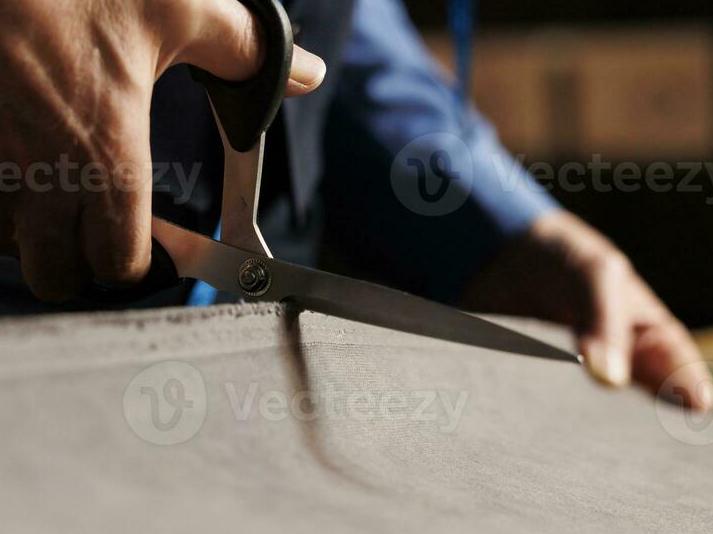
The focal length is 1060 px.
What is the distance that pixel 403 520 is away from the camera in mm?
246

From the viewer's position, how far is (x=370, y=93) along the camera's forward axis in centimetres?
63

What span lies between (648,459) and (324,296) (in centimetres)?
14

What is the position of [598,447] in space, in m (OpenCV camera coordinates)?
(0.08, 0.06, 0.38)

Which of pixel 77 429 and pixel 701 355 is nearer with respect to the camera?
pixel 77 429

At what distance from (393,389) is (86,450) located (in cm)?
12

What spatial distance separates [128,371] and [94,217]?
52 millimetres

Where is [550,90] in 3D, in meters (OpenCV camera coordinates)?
(0.28, -0.26, 1.59)

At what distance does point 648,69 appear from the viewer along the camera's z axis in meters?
1.57

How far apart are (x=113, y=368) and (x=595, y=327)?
37cm

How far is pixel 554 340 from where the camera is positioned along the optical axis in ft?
1.68

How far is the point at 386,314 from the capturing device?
317mm

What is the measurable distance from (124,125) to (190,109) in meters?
0.07

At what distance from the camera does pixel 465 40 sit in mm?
633

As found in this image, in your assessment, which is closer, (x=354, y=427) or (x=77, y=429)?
(x=77, y=429)

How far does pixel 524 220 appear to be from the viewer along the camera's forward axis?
0.63 metres

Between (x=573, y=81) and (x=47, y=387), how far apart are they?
1.45 metres

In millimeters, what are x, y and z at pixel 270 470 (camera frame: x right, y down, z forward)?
(-21, 49, 259)

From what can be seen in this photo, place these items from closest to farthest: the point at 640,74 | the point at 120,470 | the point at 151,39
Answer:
the point at 120,470, the point at 151,39, the point at 640,74

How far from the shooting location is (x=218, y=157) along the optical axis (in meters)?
0.34

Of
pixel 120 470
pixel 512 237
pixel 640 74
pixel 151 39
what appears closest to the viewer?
pixel 120 470

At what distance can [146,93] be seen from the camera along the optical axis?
10.7 inches

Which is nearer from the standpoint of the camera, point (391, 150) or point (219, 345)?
point (219, 345)
